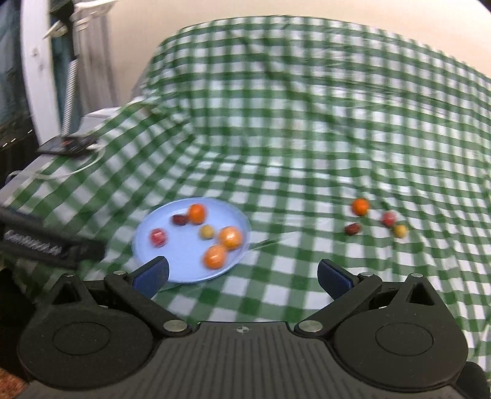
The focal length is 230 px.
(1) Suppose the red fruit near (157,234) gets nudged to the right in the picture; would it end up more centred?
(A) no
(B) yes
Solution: (B)
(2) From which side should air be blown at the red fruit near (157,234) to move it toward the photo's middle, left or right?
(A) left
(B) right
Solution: (A)
